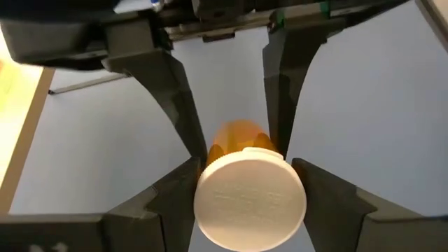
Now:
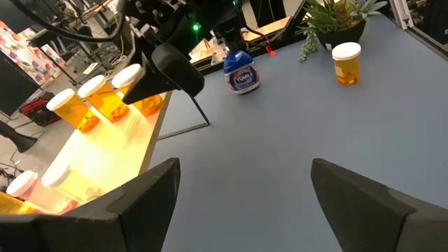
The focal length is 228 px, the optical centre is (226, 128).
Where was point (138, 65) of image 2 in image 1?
out of view
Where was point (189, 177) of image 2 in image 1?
[112, 144]
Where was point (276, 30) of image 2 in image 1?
out of view
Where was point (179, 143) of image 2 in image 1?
[100, 97]
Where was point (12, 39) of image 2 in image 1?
out of view
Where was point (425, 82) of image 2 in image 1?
[389, 39]
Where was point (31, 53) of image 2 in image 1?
out of view
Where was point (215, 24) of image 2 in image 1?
moved
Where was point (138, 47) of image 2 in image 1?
moved
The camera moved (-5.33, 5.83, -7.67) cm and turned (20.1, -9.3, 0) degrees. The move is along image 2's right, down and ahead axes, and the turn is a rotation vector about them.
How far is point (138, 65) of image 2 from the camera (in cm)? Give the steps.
Same point in image 1: out of view, so can't triangulate
Depth by eye ≈ 31.9 cm
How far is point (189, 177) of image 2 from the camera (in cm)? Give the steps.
Same point in image 1: (112, 144)
Lens distortion: small
Without the rotation = (112, 144) rotated by (-20.1, 9.3, 0) degrees = (148, 226)
Disparity in y = 226 - 177 = 49 px
Pixels from centre = 226 - 128 = 98 px
Depth = (focal length × move down - pixels from centre × move ahead) / disparity = (228 × 5.83 - 98 × (-7.67)) / 49 = (1329.24 - (-751.66)) / 49 = 2080.9 / 49 = 42.5 cm
